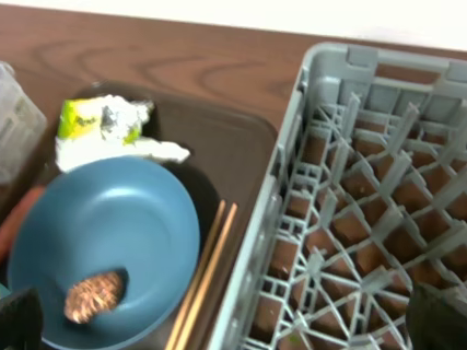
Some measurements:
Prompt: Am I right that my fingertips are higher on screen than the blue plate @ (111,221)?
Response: no

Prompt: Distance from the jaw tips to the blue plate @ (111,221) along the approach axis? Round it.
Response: approx. 29 cm

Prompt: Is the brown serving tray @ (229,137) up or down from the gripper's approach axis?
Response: down

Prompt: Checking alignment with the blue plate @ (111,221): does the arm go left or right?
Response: left

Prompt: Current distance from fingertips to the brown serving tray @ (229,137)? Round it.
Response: approx. 37 cm

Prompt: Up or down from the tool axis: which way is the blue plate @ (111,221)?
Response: down

